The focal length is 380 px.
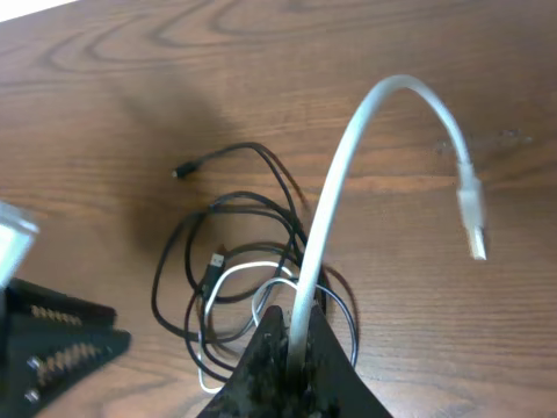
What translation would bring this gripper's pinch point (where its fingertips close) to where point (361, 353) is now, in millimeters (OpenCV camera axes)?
(73, 95, 241)

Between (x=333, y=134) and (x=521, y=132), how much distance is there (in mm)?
174

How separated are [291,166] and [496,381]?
0.870 ft

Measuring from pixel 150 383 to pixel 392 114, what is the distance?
0.375 m

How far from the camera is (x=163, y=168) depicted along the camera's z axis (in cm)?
45.5

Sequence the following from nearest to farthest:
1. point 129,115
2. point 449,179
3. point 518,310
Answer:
point 518,310
point 449,179
point 129,115

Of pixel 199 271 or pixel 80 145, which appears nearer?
pixel 199 271

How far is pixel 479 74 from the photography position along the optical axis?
35.9 centimetres

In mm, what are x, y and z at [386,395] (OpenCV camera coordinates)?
(94, 160, 322)

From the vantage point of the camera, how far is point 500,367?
29.9cm

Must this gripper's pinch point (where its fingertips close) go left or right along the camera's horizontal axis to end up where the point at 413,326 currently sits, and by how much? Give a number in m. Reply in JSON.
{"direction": "right", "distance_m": 0.117}

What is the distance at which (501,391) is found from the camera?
0.295 meters

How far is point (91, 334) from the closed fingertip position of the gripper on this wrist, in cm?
20.4

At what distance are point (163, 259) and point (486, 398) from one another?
0.336m

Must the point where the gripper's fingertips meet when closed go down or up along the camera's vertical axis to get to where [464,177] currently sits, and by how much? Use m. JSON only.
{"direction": "up", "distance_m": 0.063}

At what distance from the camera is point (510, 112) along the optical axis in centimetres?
34.2

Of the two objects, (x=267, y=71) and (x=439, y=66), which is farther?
(x=267, y=71)

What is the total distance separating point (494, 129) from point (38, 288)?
40.5 cm

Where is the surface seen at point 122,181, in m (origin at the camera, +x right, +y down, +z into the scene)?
(-0.194, -0.034, 0.471)

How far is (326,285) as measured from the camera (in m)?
0.360

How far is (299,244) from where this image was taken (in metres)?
0.377

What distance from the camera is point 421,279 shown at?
0.334 meters

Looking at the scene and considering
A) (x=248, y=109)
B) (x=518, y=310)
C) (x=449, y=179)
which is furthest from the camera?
(x=248, y=109)

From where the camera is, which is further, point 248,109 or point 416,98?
point 248,109

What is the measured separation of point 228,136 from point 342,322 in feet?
0.785

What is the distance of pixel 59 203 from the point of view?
49.6 cm

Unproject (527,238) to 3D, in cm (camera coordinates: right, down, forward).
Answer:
(21.2, 2.5, 31.4)
